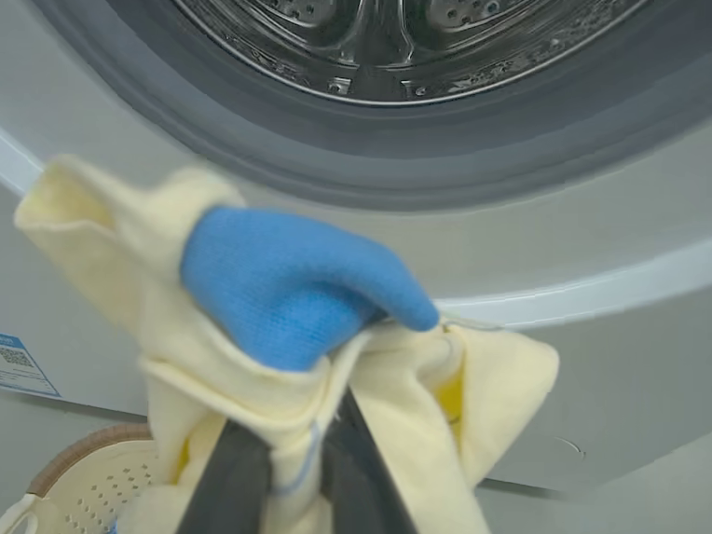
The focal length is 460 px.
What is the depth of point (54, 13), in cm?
17.4
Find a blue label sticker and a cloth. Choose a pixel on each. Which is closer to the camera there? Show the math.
Blue label sticker: at (3, 358), depth ≈ 38.5 cm
Cloth: at (296, 291), depth ≈ 8.4 cm
Comparison: 8.4 < 38.5
Closer: cloth
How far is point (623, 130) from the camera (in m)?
0.177
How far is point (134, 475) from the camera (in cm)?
34.7
